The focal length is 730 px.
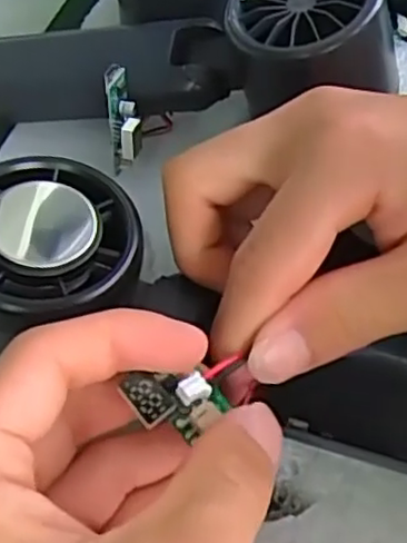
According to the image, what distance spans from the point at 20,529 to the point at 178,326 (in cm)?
5.8

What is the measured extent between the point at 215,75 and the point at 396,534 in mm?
160

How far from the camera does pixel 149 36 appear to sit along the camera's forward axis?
276mm

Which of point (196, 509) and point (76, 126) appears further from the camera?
point (76, 126)

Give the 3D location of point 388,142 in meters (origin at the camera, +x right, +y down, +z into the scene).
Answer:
(0.046, -0.032, 0.181)

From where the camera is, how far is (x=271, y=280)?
0.614ft

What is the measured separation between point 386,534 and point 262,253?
0.286ft

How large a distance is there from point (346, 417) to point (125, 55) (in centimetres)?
15.4

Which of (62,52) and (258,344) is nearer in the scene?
(258,344)

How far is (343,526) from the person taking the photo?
0.21 metres

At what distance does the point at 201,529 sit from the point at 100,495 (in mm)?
51

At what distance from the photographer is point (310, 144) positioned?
0.608 ft

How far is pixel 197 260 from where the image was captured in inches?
8.31

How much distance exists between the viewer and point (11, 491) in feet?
0.46

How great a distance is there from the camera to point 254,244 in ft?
0.62

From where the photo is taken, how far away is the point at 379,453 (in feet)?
0.67

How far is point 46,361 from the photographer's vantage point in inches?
6.30

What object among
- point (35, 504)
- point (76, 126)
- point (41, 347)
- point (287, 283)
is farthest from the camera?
point (76, 126)

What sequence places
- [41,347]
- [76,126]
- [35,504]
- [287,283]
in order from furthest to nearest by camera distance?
[76,126], [287,283], [41,347], [35,504]

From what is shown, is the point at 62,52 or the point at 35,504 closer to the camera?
the point at 35,504

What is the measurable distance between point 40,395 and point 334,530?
3.97 inches

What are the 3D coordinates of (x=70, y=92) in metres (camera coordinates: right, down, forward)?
(-0.052, -0.070, 0.278)

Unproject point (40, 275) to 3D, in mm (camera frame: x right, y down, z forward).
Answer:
(-42, 1, 190)
